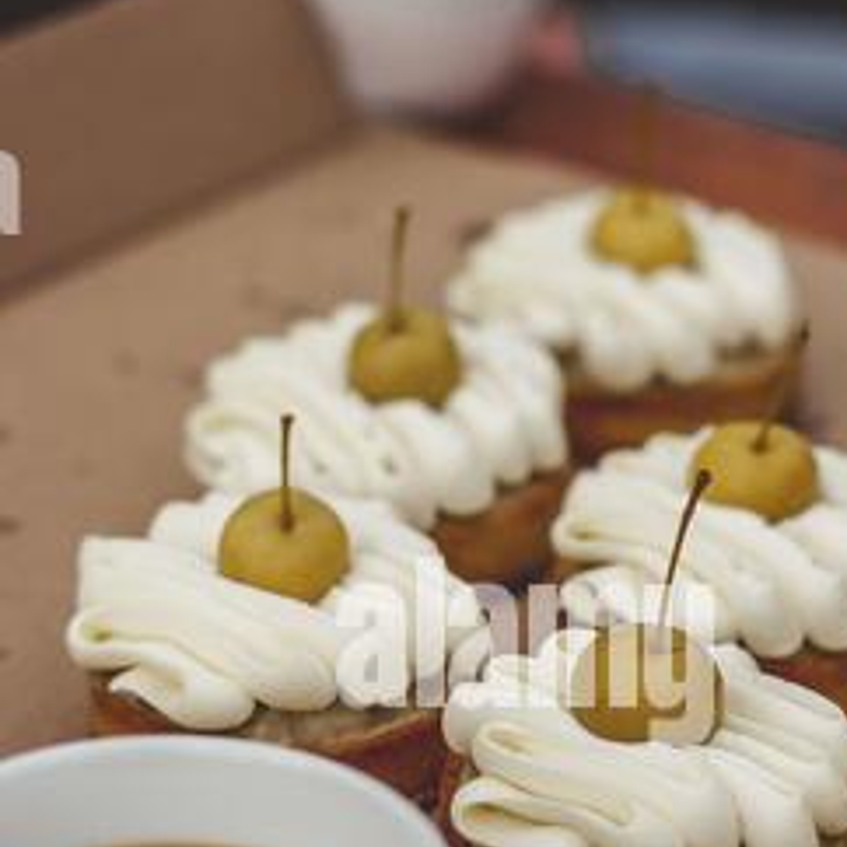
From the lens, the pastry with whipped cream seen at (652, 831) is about 73.5 centimeters away.
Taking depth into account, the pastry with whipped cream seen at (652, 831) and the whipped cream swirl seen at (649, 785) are 0.9 centimeters apart.
